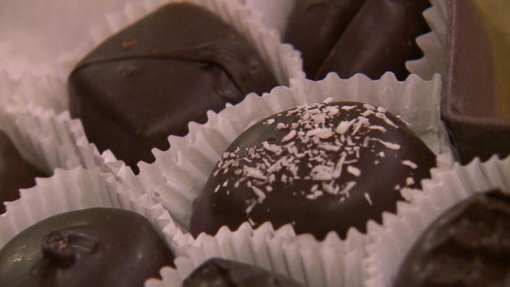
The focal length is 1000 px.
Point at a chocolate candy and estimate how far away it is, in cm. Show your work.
Pixel: (313, 172)
Endpoints: (194, 202), (426, 147)
Span in the image = sqrt((426 - 194)^2 + (202 - 147)^2) = 238 px
Actual span ≈ 2.9 cm
Depth = focal length * actual span / span in the image = 1000 * 2.9 / 238 = 12.2 cm
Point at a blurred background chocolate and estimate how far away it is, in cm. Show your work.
Pixel: (163, 80)
Endpoints: (72, 115), (249, 43)
Span in the image = sqrt((249 - 72)^2 + (115 - 43)^2) = 191 px
Actual span ≈ 2.9 cm
Depth = focal length * actual span / span in the image = 1000 * 2.9 / 191 = 15.2 cm
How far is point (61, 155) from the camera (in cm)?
15.7
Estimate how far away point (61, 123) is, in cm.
15.6
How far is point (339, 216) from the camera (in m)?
0.117
